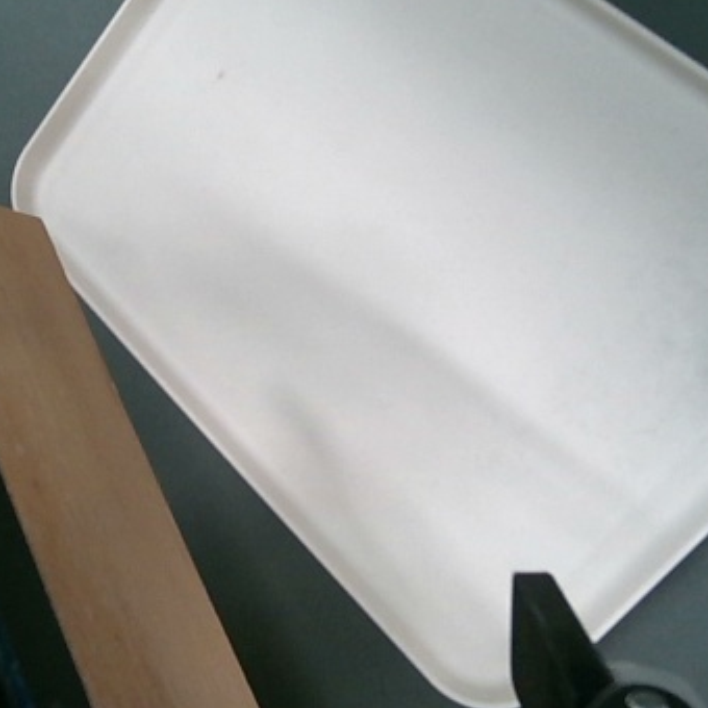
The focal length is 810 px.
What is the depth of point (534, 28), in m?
0.358
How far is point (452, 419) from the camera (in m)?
0.363
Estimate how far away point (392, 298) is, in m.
0.376
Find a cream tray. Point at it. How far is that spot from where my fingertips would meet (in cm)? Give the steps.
Where the fingertips would meet: pixel (265, 587), depth ≈ 15.5 cm
Cream tray: pixel (473, 271), depth ≈ 36.3 cm
Forward = object depth − fingertip depth = 36.3 − 15.5 = 20.8 cm
Right of the fingertips ≈ 8.1 cm
Down from the fingertips ≈ -7.1 cm
Distance = √(forward² + right² + down²) = √(20.8² + 8.1² + (-7.1)²) = 23.4 cm
